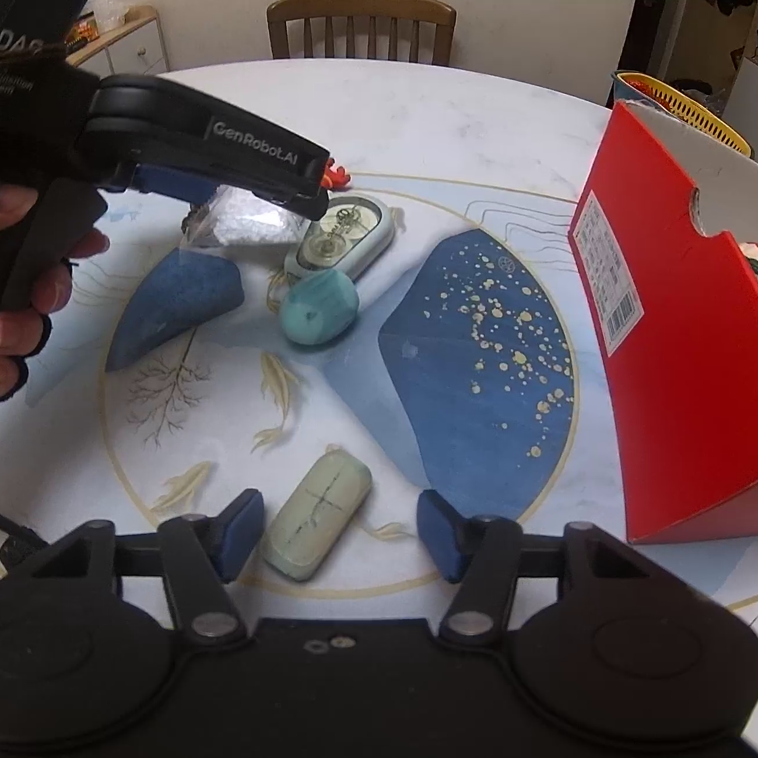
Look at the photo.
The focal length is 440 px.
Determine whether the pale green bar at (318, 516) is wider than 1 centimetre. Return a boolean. True
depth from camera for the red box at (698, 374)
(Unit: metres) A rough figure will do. About 0.12 metres
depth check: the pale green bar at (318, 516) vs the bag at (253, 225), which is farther The bag
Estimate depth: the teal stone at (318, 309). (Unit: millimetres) About 194 millimetres
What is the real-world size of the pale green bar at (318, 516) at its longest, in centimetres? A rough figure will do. About 5 centimetres
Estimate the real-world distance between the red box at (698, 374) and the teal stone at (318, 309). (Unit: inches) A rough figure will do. About 6 inches
